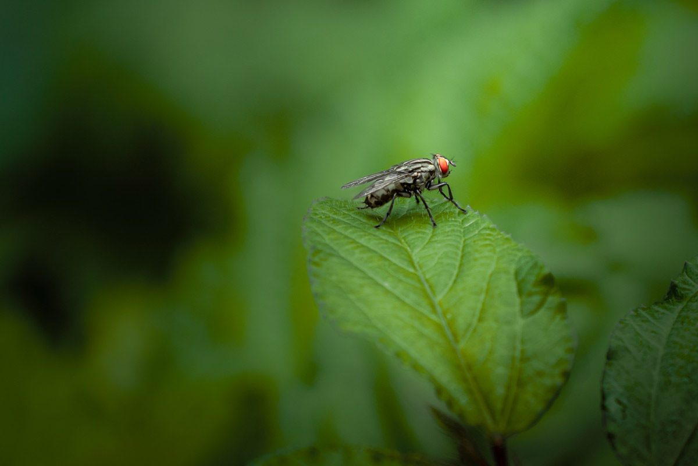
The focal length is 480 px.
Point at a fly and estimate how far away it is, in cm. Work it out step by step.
Position in the image: (406, 183)
Edges: (342, 189), (455, 165)
Span in the image = √((455 - 342)² + (189 - 165)²) = 116 px
Actual span ≈ 1.2 cm
Depth = focal length · actual span / span in the image = 480 · 1.2 / 116 = 5.0 cm
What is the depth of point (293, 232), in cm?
4.8
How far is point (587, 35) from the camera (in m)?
0.05
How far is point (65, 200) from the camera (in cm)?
5.0
